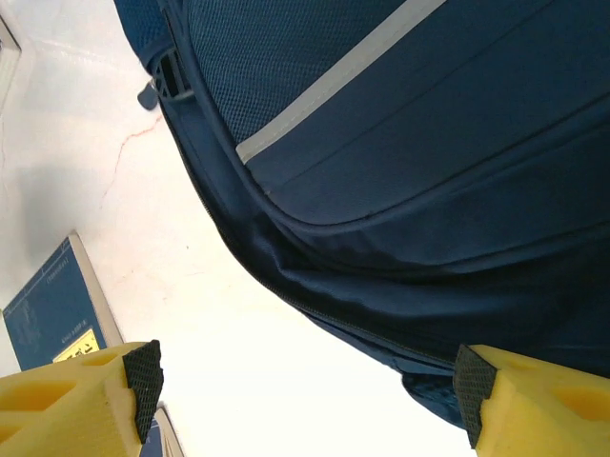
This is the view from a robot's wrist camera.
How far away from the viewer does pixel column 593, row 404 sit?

I'd estimate 6.9 centimeters.

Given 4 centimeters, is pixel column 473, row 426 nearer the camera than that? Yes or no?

no

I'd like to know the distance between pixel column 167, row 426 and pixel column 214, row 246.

Approximately 16.3 centimeters.

